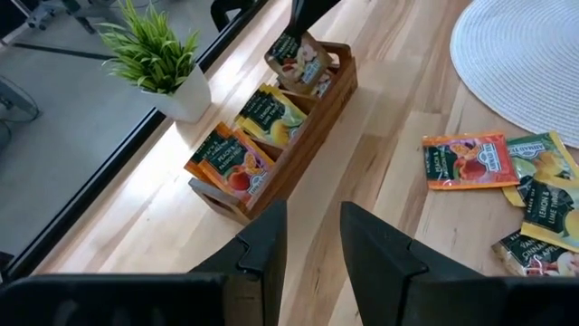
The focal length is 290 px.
In terms of distance to the camera, between the brown packet located at column 298, row 59 and the pale apple tea packet located at column 537, row 150 the larger belongs to the brown packet.
In reality, the brown packet located at column 298, row 59 is 0.068 metres wide.
